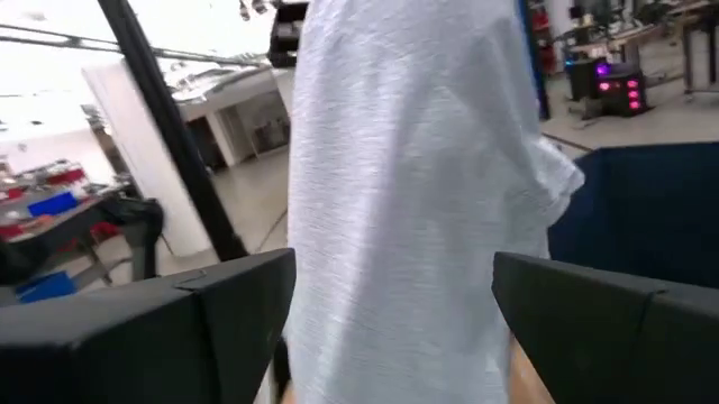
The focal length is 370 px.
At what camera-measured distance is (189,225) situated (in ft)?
13.30

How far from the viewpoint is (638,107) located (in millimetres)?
3904

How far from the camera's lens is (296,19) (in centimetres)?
30.9

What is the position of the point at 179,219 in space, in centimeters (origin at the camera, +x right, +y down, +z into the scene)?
(-200.9, 17.2, 400.0)

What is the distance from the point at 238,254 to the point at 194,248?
12.950 ft

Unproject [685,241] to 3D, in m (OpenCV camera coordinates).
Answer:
(0.433, 0.051, 0.479)

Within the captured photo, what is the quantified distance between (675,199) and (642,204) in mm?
41

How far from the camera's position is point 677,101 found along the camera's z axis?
13.197 feet

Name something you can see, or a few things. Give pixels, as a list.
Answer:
- hanging pale cloth [416, 192]

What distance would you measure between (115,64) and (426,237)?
14.040 ft

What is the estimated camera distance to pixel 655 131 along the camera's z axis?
3.45m

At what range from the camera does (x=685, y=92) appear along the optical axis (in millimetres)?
4134

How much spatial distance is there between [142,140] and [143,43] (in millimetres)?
3726

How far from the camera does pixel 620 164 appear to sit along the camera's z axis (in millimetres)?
521

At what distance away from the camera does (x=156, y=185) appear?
12.562ft
